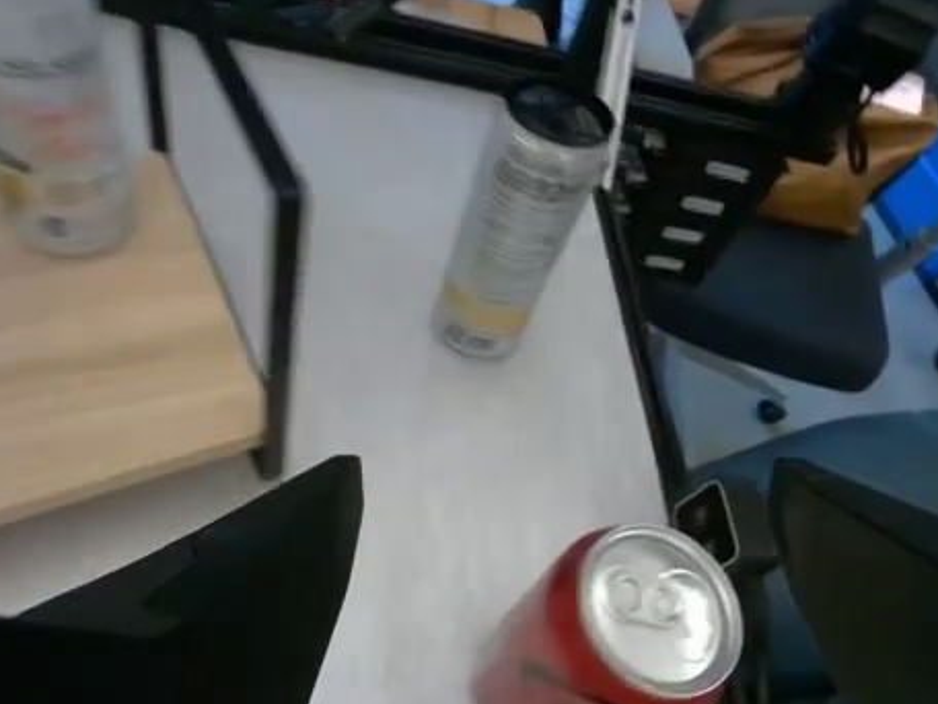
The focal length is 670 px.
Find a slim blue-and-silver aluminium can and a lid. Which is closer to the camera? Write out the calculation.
Slim blue-and-silver aluminium can: at (548, 147), depth: about 29.2 cm
Lid: at (657, 600), depth: about 21.6 cm
Depths: 21.6 < 29.2
Closer: lid
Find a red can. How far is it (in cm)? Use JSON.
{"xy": [616, 645], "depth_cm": 20.8}
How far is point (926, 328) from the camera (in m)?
1.943
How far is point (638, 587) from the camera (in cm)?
21.7
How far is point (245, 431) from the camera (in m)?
0.291
